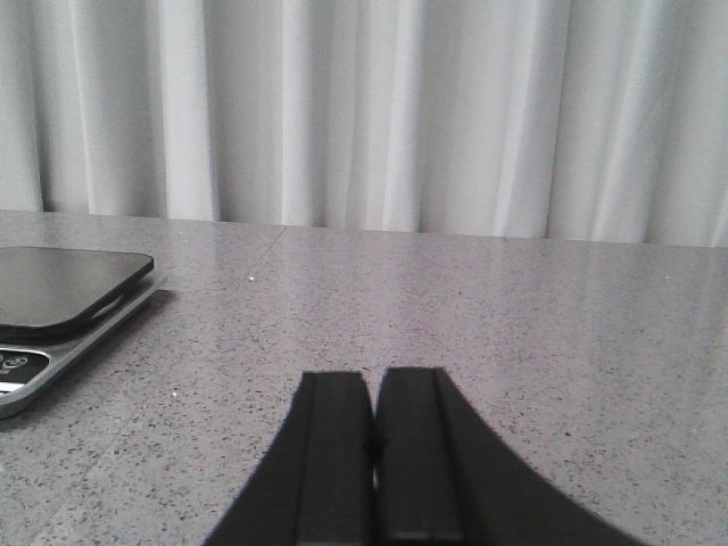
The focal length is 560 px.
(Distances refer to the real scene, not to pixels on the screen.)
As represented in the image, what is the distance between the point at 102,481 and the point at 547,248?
54.0 centimetres

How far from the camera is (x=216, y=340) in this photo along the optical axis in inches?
15.97

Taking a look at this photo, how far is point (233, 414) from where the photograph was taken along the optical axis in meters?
0.32

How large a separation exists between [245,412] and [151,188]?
0.52 m

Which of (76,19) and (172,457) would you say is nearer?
(172,457)

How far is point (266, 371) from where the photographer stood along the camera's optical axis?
367mm

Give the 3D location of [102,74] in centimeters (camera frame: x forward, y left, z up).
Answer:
(68.5, 31.2, 22.5)

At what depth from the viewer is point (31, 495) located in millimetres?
254

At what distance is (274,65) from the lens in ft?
2.25

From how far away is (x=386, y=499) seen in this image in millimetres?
75

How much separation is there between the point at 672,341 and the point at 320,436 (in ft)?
1.41

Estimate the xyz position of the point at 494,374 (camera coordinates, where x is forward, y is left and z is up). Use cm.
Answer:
(37.4, -8.9, -7.6)

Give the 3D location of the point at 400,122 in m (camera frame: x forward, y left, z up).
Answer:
(0.682, -0.049, 0.167)

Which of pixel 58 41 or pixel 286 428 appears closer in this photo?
pixel 286 428

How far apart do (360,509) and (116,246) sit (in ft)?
1.98

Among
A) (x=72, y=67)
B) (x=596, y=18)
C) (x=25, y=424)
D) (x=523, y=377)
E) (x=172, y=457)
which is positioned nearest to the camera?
(x=172, y=457)

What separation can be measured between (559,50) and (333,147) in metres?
0.29

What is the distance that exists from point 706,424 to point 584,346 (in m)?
0.10

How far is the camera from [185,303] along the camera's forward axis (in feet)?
1.53

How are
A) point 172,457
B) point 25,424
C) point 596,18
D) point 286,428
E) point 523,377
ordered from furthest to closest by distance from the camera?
point 596,18, point 523,377, point 25,424, point 172,457, point 286,428

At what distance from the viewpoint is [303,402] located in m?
0.10

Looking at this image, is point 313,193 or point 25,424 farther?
point 313,193

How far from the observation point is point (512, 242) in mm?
687
